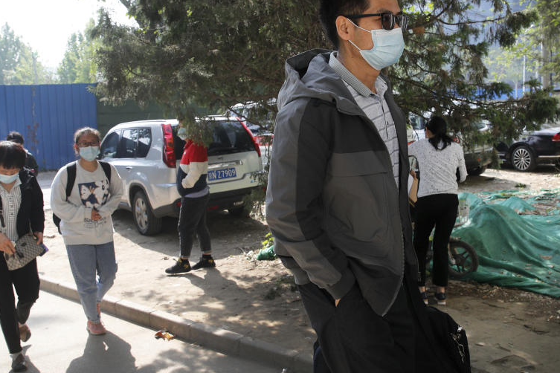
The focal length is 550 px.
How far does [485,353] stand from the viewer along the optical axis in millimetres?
4323

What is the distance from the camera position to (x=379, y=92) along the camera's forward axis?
2503 millimetres

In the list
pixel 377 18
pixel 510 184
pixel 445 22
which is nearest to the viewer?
pixel 377 18

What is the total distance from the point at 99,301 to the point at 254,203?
2.22m

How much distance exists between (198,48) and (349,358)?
435 centimetres

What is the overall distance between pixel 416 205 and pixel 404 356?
3720mm

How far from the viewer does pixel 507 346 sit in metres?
4.45

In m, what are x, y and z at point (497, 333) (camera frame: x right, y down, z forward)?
(1.84, 1.24, 4.72)

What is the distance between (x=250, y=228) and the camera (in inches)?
369

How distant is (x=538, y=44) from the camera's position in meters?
10.8

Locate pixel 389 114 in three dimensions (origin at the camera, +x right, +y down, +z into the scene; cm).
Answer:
(48, -32, 243)

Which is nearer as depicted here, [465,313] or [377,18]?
[377,18]

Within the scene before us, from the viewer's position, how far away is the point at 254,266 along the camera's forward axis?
23.6 feet

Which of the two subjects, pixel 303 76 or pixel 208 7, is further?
pixel 208 7

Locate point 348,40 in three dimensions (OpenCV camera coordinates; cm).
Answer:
(29, -62, 233)

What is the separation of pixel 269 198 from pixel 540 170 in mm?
14763

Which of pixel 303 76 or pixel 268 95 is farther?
pixel 268 95

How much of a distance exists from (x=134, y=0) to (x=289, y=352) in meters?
4.37

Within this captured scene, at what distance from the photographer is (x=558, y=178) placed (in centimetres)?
1337

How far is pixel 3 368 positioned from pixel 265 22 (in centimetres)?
413

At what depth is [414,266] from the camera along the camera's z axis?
2311 mm

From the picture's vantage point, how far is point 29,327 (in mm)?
5434

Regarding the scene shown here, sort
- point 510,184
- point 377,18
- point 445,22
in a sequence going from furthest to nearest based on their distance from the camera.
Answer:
point 510,184
point 445,22
point 377,18
